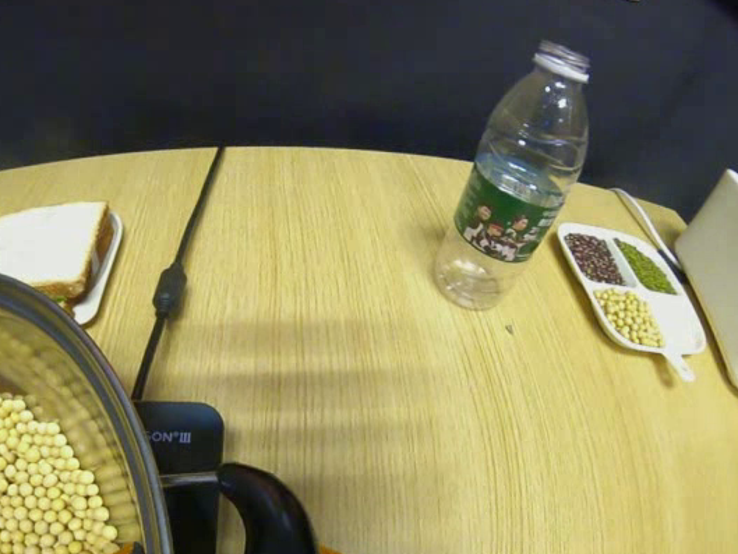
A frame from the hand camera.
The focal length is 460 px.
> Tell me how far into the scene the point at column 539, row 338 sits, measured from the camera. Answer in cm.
I'd say 33.4 cm.
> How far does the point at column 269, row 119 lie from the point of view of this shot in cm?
The camera is 50.8 cm from the point at column 269, row 119.
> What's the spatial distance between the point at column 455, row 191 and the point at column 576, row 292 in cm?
Close to 16.6 cm.
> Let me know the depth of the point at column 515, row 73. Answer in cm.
I'd say 48.8 cm.
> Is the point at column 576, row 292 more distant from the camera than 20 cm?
yes
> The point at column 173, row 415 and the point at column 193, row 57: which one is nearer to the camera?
The nearer one is the point at column 173, row 415.
